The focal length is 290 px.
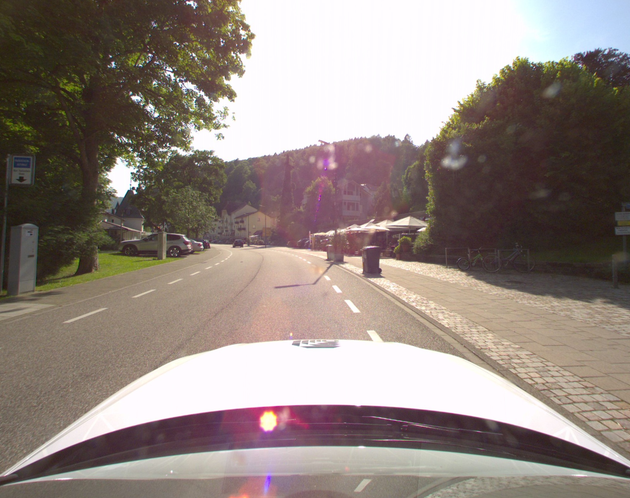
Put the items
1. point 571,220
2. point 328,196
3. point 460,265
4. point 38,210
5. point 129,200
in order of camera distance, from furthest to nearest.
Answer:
point 129,200, point 328,196, point 571,220, point 460,265, point 38,210

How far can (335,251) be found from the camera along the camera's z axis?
57.0 feet

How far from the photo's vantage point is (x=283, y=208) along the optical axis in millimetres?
68659

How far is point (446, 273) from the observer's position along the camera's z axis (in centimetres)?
1095

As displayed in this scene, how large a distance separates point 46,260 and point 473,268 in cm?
1529

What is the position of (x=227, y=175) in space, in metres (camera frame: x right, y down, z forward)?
(-18.15, -14.94, 57.99)

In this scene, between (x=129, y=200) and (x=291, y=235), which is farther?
(x=129, y=200)

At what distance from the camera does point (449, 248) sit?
12722mm

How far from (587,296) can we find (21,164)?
1419 cm

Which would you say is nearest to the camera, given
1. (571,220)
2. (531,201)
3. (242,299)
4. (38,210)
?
(242,299)

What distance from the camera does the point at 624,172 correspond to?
459 inches

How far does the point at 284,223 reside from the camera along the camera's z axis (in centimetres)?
6189

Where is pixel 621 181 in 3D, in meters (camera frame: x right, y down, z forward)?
(12.31, -2.68, 11.54)

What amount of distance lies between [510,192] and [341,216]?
47.6 meters

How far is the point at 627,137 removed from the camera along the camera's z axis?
11.6 meters

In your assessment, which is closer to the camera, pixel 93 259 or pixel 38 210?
pixel 38 210

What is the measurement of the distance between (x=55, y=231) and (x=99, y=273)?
351 cm

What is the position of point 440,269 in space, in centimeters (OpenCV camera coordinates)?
(514, 83, 1196)

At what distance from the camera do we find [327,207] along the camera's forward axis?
5646 centimetres

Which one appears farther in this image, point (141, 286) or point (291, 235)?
point (291, 235)

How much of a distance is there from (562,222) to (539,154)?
10.4ft

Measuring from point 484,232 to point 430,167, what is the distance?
4348 mm

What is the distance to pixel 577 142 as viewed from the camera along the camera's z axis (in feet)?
39.5
